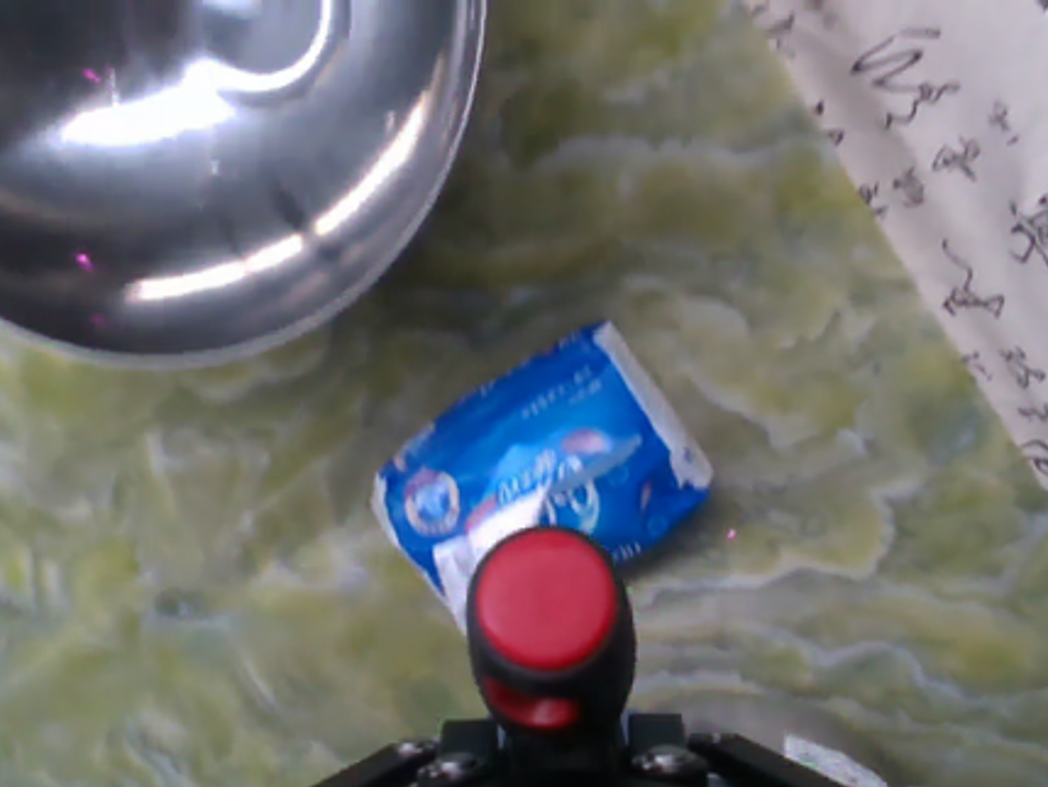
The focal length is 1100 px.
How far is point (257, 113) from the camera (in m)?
0.519
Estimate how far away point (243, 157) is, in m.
0.517
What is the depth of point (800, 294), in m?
0.516
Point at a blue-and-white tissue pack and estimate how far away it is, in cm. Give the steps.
Position in the image: (560, 450)
Opposite edges: (416, 566), (664, 401)
Apparent size = sqrt((664 - 416)**2 + (566 - 401)**2) = 298 px
Real size ~ 14.5 cm
Depth = focal length * real size / apparent size = 1100 * 14.5 / 298 = 53.5 cm
